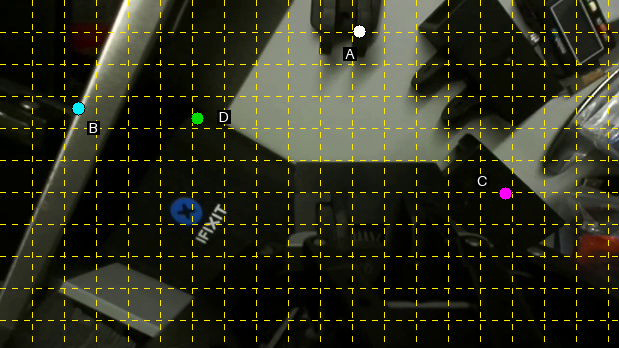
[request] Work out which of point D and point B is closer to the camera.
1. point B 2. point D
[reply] 1
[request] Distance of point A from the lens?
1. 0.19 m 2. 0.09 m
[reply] 1
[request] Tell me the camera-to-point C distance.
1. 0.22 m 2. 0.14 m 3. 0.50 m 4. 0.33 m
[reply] 1
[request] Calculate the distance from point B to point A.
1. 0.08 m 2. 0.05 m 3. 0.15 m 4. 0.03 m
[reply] 3
